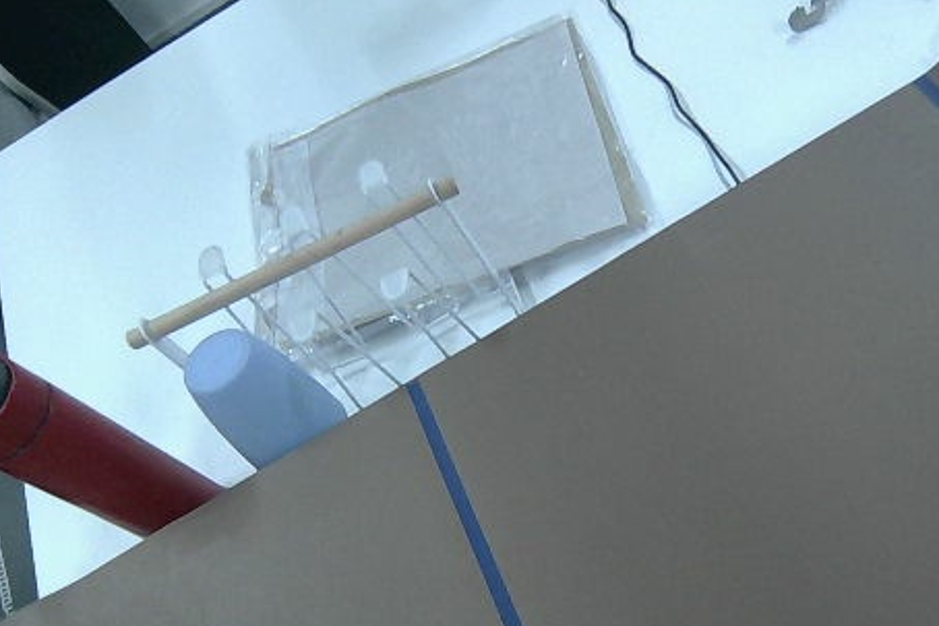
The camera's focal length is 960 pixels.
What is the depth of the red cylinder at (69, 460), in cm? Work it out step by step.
Physical span ≈ 5.8 cm
Edge pixels: (51, 492), (97, 414)
Span in pixels = √((97 − 51)² + (492 − 414)²) = 91 px
Depth = focal length × physical span / span in pixels = 960 × 5.8 / 91 = 61.2 cm
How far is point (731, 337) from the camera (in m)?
0.605
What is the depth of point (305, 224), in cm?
89.4
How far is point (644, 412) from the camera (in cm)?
60.0
